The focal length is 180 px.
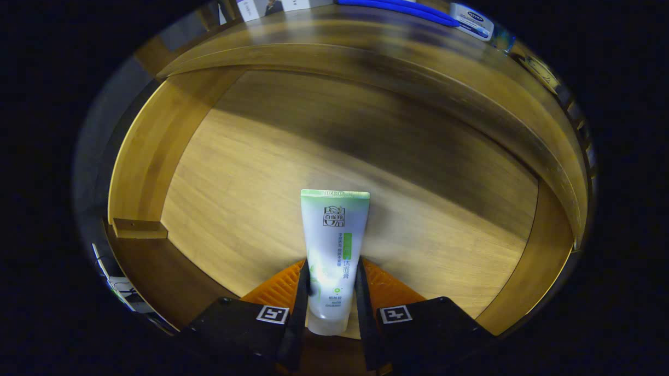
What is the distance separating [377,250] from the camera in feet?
0.47

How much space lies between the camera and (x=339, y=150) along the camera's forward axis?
15.8 centimetres

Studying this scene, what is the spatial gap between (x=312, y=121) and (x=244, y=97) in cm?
10.7

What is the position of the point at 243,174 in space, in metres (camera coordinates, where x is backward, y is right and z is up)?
(-0.161, -0.090, 0.016)

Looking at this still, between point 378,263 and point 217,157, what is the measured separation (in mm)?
206

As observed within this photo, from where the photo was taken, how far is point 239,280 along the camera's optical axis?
0.481 ft

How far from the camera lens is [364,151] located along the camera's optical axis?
0.512ft

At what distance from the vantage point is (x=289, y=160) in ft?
0.52

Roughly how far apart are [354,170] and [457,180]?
0.10 m

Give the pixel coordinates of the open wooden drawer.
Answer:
(146, 152)

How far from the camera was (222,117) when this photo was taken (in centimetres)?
17.5

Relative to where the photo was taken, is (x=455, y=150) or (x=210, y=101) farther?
(x=210, y=101)

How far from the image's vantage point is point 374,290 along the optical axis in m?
0.09

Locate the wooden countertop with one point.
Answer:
[332, 34]

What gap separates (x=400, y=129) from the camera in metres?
0.16

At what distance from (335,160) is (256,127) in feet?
0.32

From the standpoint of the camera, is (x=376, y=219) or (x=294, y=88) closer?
(x=376, y=219)

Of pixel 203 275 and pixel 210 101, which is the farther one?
pixel 210 101

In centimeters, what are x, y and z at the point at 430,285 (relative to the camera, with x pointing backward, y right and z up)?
(-13.3, 9.6, -11.1)

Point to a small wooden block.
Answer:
[139, 228]
